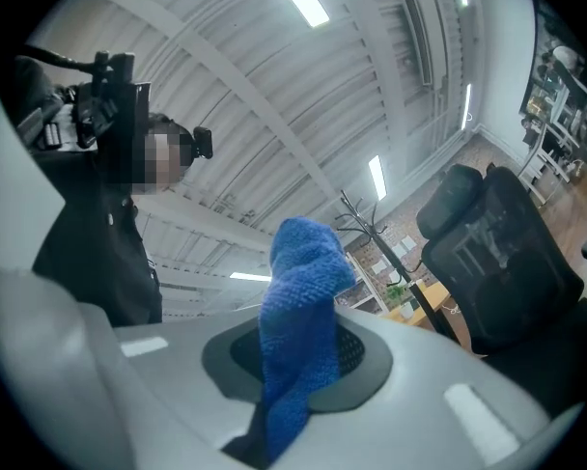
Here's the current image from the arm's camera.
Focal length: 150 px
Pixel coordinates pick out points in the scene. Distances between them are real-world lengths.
As the crow flies, pixel (237, 179) to pixel (168, 192) is 0.92 metres.
Looking through the camera, pixel (319, 152) is about 1.95 metres away.
Pixel (291, 143) and pixel (216, 241) are 2.10 metres apart.
From the lens, pixel (318, 206) is about 2.82 metres away.
